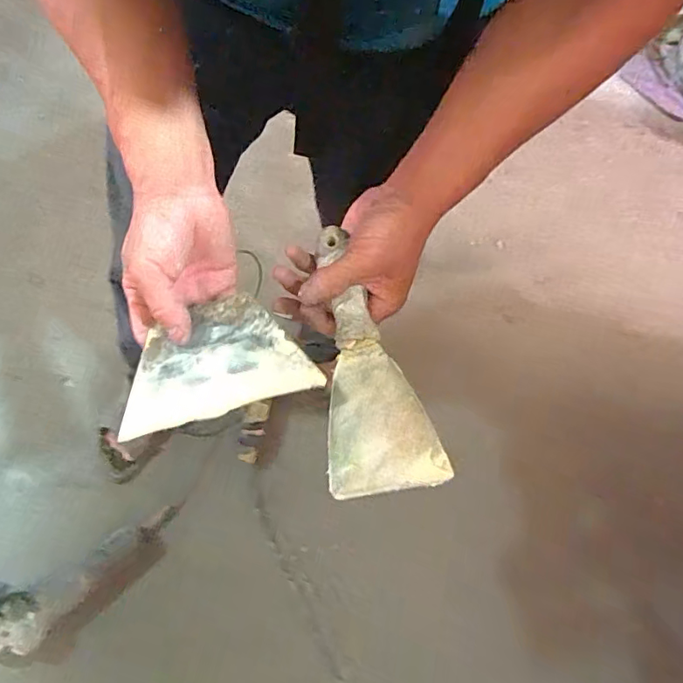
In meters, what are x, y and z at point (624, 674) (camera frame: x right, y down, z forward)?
(0.399, 0.483, 0.940)

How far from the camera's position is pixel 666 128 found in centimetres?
165.9

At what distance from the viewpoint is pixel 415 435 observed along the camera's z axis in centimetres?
35.9

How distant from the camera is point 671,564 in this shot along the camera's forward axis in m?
0.999

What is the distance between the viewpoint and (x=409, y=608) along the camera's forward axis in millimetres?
962

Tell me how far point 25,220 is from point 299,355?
109.8 cm

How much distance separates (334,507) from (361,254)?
0.675m

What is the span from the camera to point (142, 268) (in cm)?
33.2

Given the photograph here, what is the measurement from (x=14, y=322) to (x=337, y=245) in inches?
37.41

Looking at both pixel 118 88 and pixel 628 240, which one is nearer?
pixel 118 88

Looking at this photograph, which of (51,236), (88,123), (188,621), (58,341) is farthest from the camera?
(88,123)

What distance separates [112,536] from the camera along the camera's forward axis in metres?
0.820

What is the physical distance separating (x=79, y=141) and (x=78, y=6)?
113.3 cm

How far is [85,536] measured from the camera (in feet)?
2.634

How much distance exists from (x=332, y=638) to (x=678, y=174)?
1483mm

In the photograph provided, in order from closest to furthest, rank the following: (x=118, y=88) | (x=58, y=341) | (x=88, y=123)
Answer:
(x=118, y=88) < (x=58, y=341) < (x=88, y=123)

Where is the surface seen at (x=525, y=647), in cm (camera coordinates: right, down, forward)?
(27.1, 47.3, 96.4)

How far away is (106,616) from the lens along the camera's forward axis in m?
0.784

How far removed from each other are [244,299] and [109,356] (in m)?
0.700

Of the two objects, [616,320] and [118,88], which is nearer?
[118,88]

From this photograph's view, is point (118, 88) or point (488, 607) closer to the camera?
point (118, 88)

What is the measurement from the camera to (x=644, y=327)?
4.180 feet

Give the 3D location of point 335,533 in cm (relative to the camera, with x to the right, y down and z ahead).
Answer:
(-2.3, 31.9, 94.7)
